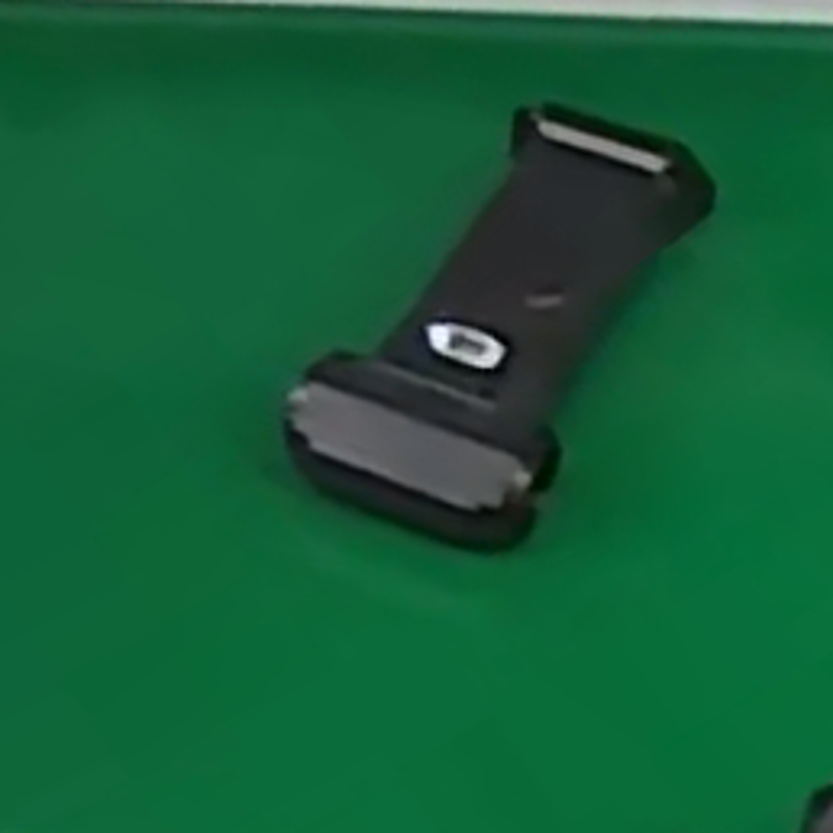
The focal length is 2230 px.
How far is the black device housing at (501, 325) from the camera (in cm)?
65.8
